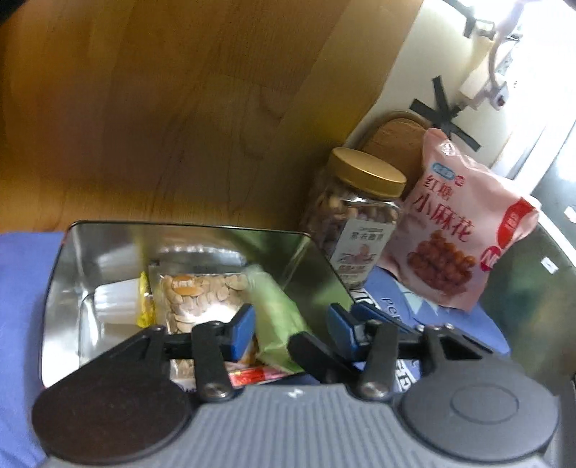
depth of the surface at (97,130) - 0.190 m
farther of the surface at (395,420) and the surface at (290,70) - the surface at (290,70)
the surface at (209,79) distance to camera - 0.201 m
